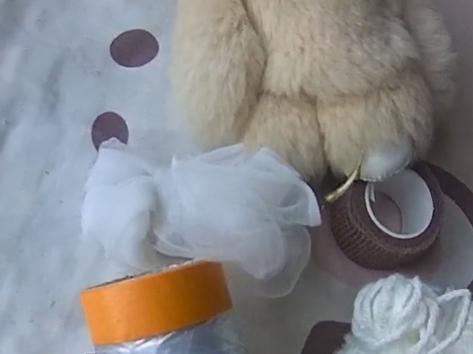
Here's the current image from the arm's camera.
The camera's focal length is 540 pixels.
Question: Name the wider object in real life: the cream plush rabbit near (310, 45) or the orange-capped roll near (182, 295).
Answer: the cream plush rabbit

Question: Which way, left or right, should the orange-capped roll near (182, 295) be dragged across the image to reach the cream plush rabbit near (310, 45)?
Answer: right

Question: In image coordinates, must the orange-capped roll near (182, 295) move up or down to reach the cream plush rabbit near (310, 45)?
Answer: up

